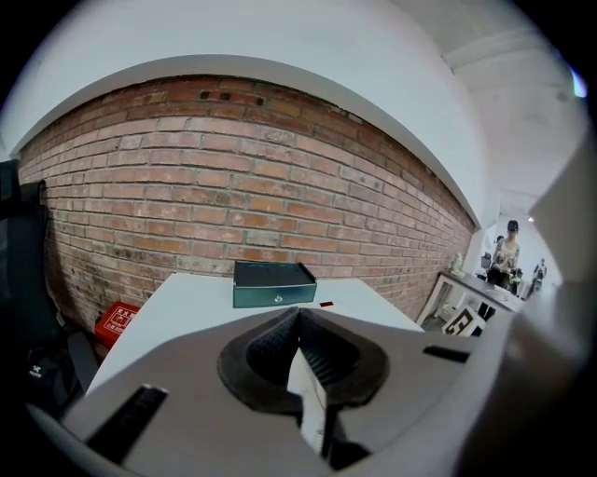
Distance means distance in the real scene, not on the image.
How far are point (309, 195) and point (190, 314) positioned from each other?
508 mm

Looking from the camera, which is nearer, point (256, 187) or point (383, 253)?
point (256, 187)

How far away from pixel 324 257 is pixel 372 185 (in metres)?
0.378

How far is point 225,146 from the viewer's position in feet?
1.205

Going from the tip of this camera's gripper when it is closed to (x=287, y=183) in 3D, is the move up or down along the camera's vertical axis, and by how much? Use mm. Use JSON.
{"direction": "up", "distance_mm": 238}

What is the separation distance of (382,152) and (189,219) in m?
0.818

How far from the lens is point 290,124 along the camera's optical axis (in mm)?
401

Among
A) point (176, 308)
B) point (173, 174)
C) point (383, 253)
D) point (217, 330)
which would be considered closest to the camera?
point (217, 330)

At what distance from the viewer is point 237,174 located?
402 millimetres

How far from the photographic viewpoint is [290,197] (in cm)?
46.8

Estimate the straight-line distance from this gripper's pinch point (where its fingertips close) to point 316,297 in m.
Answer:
0.393

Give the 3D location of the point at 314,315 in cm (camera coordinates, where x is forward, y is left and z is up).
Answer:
(9.3, -1.1, -5.5)

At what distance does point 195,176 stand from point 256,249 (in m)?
0.317

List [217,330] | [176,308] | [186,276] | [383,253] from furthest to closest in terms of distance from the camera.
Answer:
[383,253] > [186,276] > [176,308] > [217,330]

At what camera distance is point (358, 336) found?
6.2cm

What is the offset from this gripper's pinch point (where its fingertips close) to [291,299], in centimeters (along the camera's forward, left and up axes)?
(28.7, 3.0, -12.8)

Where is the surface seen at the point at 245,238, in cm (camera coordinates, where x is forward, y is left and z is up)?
(46.1, 18.0, 0.2)

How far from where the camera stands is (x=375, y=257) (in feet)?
2.177

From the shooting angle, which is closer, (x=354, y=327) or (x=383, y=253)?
(x=354, y=327)

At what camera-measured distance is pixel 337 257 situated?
0.589 metres

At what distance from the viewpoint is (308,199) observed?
48.9 centimetres

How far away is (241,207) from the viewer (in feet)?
1.417

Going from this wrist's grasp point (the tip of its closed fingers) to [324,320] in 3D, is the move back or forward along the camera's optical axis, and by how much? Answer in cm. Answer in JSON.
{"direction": "back", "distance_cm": 2.6}

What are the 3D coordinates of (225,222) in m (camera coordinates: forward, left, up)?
(0.429, 0.241, 0.054)

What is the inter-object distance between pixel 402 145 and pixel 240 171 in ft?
2.542

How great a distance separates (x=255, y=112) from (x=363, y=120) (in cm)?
43.5

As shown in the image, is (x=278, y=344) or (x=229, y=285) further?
(x=229, y=285)
